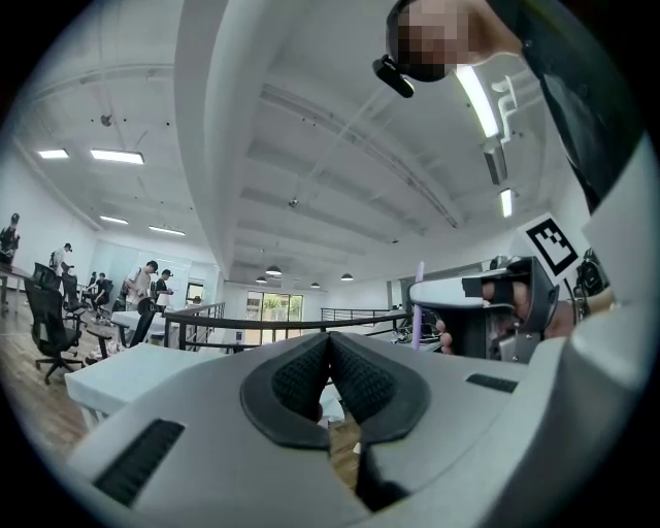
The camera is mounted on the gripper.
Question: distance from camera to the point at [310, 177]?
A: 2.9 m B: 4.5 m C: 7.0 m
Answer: A: 2.9 m

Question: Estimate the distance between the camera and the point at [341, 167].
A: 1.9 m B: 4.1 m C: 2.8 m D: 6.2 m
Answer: C: 2.8 m

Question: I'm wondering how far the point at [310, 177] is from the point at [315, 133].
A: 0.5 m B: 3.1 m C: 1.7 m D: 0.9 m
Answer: D: 0.9 m

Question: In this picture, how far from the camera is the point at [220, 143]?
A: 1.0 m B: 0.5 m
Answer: A: 1.0 m

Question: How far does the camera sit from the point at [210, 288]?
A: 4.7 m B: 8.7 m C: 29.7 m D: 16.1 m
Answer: A: 4.7 m

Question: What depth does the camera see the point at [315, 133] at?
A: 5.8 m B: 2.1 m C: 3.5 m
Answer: B: 2.1 m

